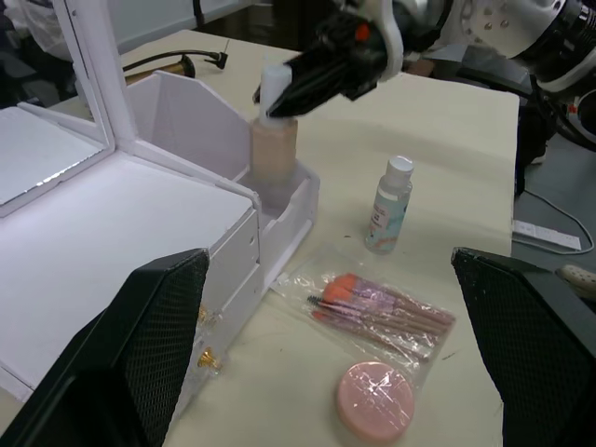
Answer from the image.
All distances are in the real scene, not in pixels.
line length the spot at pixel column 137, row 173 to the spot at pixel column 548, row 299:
252 mm.
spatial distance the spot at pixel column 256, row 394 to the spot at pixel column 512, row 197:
376 mm.
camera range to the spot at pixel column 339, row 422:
247 mm.
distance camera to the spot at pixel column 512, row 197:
445 mm.
